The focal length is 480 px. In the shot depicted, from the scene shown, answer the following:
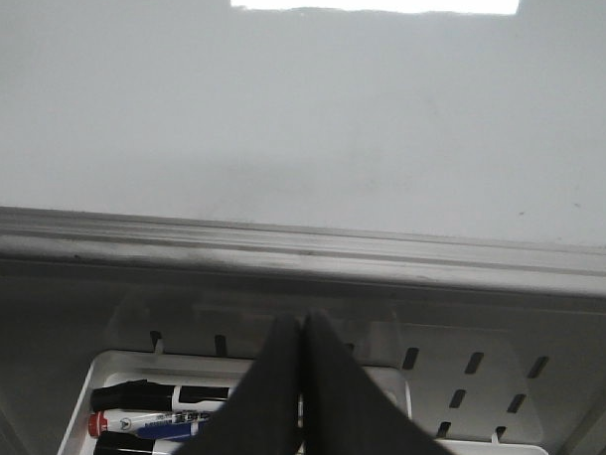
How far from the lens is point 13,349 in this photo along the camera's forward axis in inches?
12.47

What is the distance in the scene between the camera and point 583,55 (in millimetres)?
189

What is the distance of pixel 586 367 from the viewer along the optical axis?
29.9 cm

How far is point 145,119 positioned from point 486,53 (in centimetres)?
13.8

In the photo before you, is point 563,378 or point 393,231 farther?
point 563,378

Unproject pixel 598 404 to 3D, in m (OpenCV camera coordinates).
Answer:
(0.196, 0.117, 0.327)

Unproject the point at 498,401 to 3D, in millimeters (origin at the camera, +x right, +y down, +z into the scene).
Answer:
(131, 117, 332)

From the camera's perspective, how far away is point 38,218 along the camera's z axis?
192 mm

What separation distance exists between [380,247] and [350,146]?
0.04 meters

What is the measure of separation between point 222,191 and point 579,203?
0.14 metres

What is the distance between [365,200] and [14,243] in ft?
0.45

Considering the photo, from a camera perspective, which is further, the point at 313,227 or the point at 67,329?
the point at 67,329

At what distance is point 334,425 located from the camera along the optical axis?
0.07m

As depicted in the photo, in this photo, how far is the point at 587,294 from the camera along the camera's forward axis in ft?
0.60

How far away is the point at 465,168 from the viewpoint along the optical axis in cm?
18.8

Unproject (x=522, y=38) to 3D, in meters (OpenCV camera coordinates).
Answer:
(0.086, -0.074, 0.190)

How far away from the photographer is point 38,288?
0.27 m

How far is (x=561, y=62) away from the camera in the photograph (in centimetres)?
18.9

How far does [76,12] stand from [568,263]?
21.9cm

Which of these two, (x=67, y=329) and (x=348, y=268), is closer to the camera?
(x=348, y=268)

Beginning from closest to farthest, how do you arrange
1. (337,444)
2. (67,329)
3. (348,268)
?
(337,444)
(348,268)
(67,329)

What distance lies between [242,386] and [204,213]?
118 millimetres

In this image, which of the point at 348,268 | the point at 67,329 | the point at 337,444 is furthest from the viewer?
the point at 67,329
